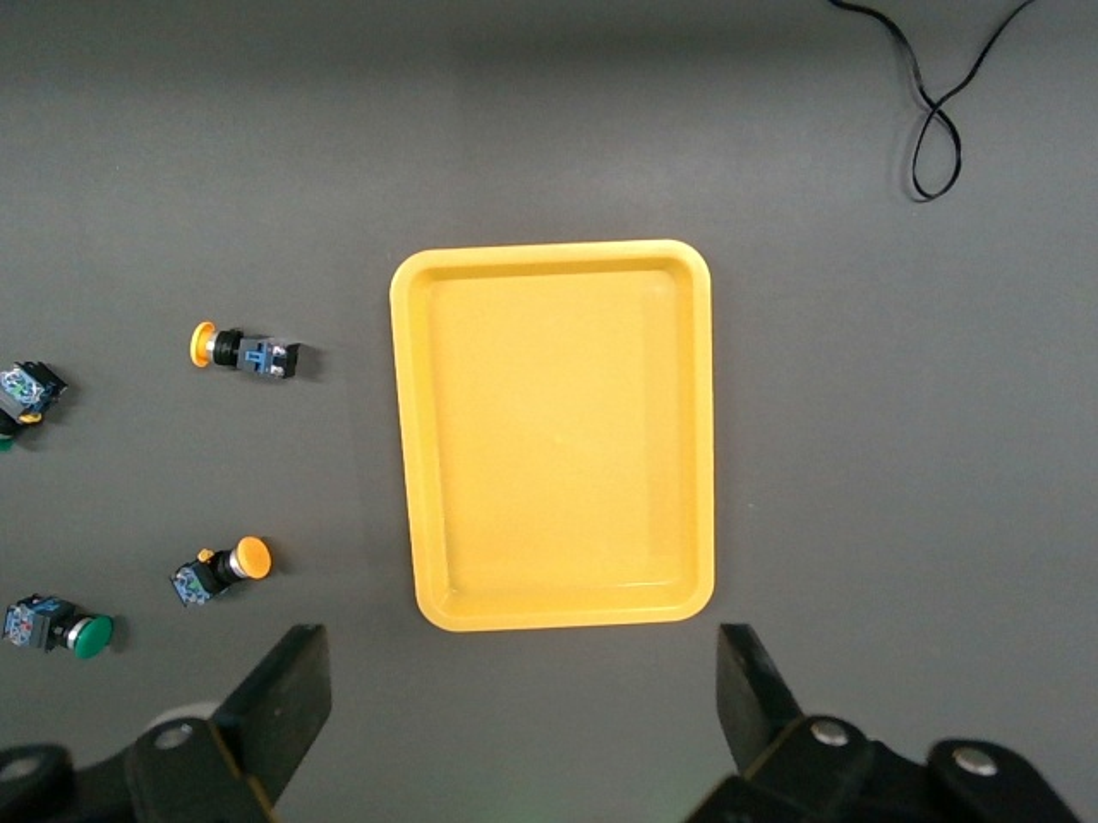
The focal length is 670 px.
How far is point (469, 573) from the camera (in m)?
0.613
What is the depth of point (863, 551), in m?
0.613
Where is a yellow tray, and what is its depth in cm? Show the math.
Position in the image: (555, 364)
Opposite edges: (548, 246), (565, 625)
Apparent size = sqrt((565 - 548)^2 + (625 - 246)^2) = 379 px
Real size ≈ 32.9 cm
Depth = focal length * real size / apparent size = 670 * 32.9 / 379 = 58.2 cm
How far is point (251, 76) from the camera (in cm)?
55.1
